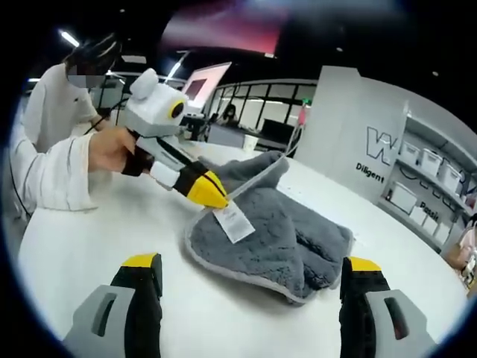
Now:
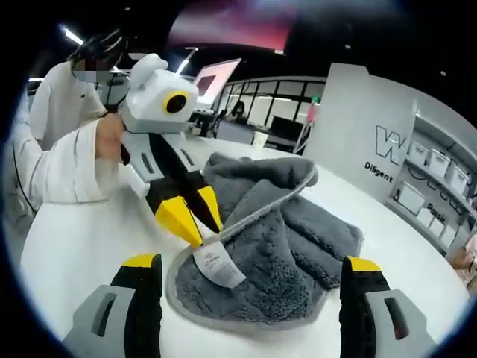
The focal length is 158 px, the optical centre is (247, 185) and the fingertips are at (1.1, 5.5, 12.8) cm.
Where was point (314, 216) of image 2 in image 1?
[302, 218]
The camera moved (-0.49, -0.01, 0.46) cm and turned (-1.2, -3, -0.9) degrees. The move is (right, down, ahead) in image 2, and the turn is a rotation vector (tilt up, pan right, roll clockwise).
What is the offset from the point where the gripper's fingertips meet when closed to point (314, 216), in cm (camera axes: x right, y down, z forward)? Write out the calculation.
Same point in image 1: (302, 218)
Lens distortion: small
Without the rotation = (302, 218) rotated by (1.2, 3, 0.9) degrees = (311, 216)
Parallax in x = 311 - 314 = -3 px, too small to triangulate
Depth by eye ≈ 24.1 cm
Right of the camera ≈ 11.0 cm
Down from the camera ≈ 5.1 cm
From the fingertips = (right, down, depth) - fingertips = (11.0, 5.1, 24.1) - (1.1, 5.5, 12.8) = (9.9, -0.4, 11.3) cm
Between the fingers? no
